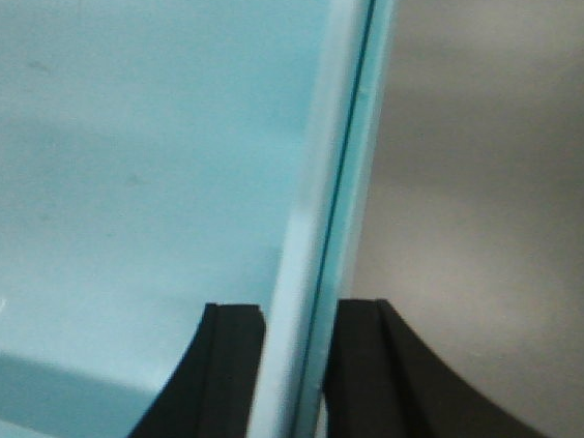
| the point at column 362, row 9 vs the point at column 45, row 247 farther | the point at column 45, row 247 |
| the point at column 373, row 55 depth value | 12.0 cm |
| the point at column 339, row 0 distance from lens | 11.5 cm |
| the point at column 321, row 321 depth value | 10.3 cm |
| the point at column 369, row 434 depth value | 7.9 cm |
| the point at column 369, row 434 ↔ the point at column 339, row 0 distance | 8.9 cm |
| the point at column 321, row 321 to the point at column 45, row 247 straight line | 15.6 cm |
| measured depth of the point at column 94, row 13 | 21.0 cm |
